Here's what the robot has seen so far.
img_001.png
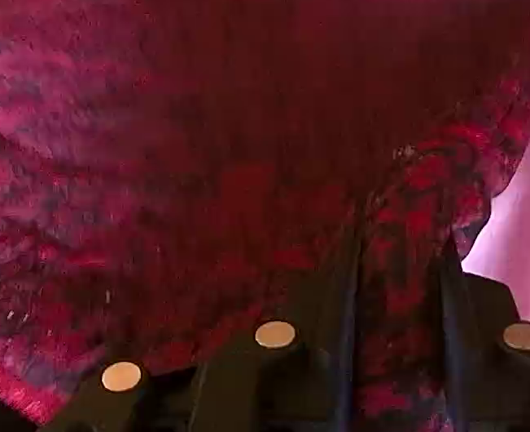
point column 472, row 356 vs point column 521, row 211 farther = Point column 521, row 211.
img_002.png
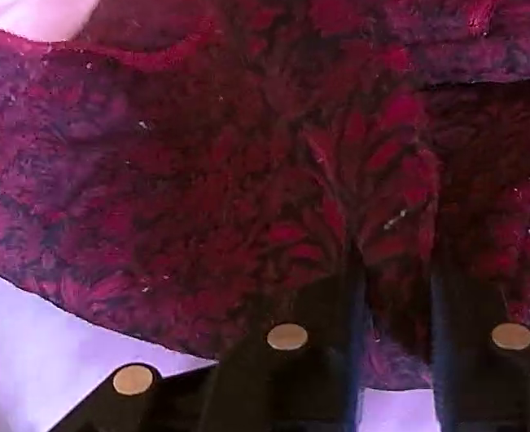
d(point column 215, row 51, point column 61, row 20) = 17.0 inches.
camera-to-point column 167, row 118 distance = 13.1 inches.
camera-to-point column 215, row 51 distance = 13.3 inches.
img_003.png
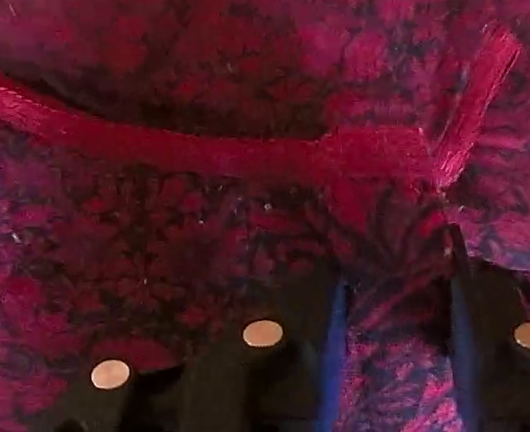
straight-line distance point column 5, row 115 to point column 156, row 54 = 3.3 inches.
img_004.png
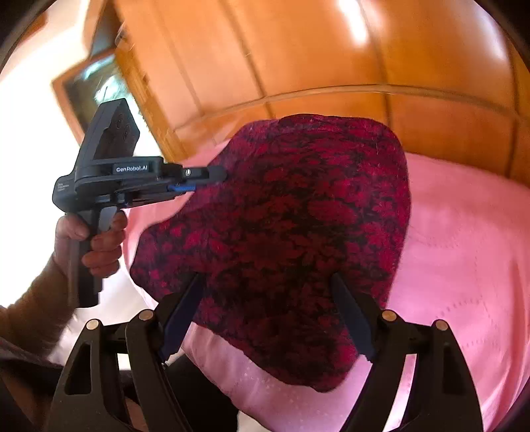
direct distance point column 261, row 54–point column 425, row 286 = 28.2 inches.
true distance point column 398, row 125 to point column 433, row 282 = 18.1 inches.
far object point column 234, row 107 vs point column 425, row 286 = Point column 234, row 107.
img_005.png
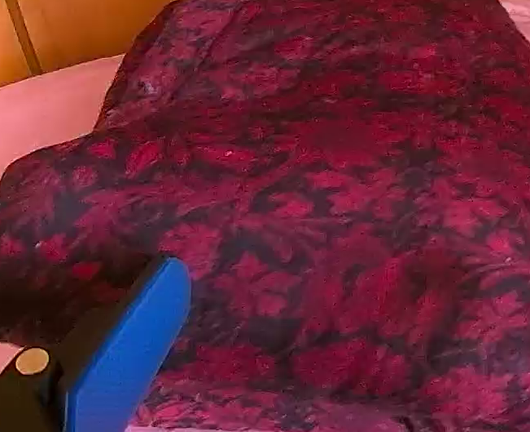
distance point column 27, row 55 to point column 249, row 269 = 25.4 inches.
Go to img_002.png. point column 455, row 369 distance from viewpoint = 3.0 inches.
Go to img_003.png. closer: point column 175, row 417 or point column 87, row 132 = Point column 175, row 417.
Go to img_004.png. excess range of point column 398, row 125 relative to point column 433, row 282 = 10.4 inches.
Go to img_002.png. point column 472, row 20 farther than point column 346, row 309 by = 6.0 inches.
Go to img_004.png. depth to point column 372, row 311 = 3.1 inches.
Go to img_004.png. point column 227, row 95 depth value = 27.5 inches.
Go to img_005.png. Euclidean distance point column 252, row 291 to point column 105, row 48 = 23.9 inches.
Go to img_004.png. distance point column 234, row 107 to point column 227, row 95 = 2.3 inches.
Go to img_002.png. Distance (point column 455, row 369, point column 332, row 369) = 0.8 inches.
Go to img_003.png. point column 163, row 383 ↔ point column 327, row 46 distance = 7.2 inches.
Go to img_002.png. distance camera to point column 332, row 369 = 3.2 inches.
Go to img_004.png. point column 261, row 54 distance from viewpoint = 19.6 inches.
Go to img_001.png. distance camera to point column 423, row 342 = 3.7 inches.
